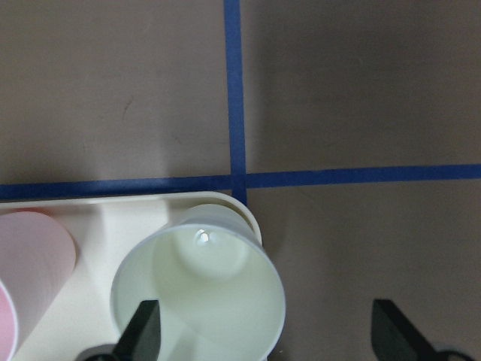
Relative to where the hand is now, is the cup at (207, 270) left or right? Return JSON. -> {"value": "left"}
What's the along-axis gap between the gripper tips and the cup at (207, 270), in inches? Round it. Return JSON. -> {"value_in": 3}
